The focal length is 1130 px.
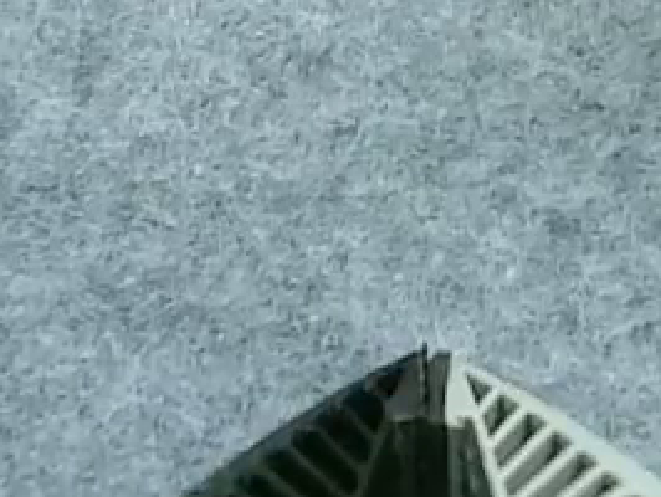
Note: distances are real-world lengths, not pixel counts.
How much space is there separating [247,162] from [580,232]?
4.7 cm

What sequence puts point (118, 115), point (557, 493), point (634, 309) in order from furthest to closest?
point (118, 115) → point (634, 309) → point (557, 493)

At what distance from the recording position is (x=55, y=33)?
0.550 ft

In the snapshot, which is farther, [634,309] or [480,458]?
[634,309]

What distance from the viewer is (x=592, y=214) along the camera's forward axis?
145mm

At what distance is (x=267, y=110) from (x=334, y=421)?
56mm

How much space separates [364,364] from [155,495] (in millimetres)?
32

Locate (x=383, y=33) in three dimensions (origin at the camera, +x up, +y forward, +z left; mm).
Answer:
(30, 157, -7)

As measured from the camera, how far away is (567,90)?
14.9 cm

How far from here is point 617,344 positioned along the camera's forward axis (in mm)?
142

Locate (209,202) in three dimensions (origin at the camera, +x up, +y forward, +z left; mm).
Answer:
(6, 158, 16)

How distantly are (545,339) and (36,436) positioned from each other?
0.069 metres

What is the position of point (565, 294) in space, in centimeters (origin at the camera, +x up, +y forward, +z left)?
(-0.6, 14.4, -3.1)

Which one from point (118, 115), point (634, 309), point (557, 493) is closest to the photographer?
point (557, 493)

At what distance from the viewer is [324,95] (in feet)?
0.516

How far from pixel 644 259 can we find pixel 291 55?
0.186ft

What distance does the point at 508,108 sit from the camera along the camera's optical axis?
0.151 m

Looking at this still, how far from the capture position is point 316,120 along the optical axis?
157 millimetres

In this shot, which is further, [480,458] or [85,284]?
[85,284]

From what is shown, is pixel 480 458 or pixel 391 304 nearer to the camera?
pixel 480 458

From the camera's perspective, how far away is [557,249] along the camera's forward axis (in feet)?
0.478

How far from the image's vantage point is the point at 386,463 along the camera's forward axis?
11.4 centimetres

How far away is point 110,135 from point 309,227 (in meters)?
0.032
